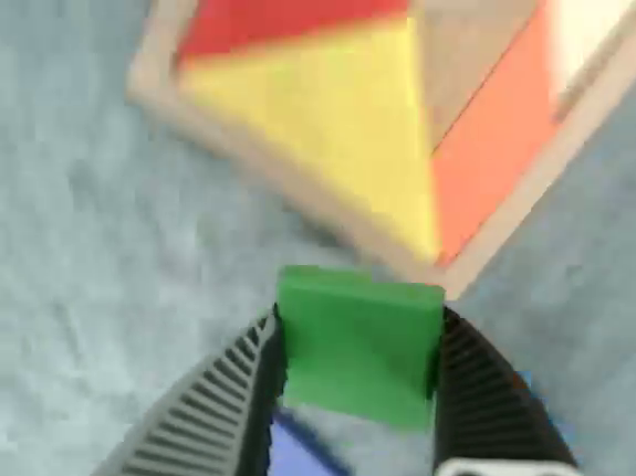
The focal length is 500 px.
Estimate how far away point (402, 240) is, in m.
0.163
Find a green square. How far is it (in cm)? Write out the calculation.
Position in the image: (356, 348)
Endpoints: (347, 413), (364, 273)
Apparent size = √((364 − 347)² + (413 − 273)²) = 141 px
Real size ≈ 3.6 cm
Distance = focal length × real size / apparent size = 500 × 3.6 / 141 = 12.8 cm
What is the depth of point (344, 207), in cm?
15.8
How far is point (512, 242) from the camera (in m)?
0.168
